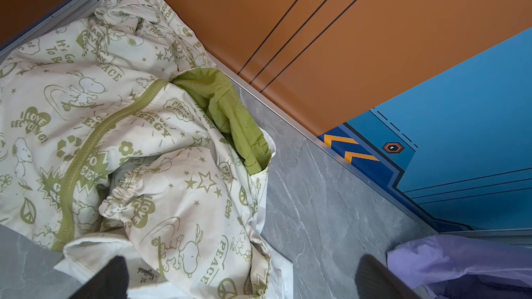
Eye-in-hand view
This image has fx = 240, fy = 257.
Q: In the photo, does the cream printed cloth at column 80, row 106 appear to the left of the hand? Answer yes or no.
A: Yes
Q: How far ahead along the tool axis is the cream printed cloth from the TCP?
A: 24.1 cm
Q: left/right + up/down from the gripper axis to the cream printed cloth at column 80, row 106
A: 21.8 cm to the left, then 2.3 cm down
